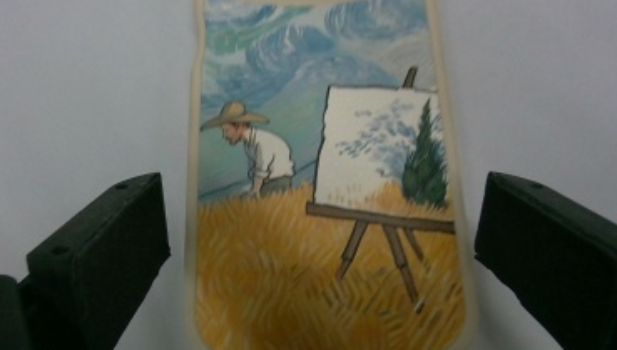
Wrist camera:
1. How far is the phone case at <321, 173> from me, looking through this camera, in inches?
3.6 in
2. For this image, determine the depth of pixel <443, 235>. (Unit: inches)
3.4 in
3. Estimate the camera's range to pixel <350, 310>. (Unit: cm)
8.2 cm
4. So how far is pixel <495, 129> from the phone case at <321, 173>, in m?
0.071 m
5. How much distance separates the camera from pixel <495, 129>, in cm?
12.5 cm
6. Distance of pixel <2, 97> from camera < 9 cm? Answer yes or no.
no
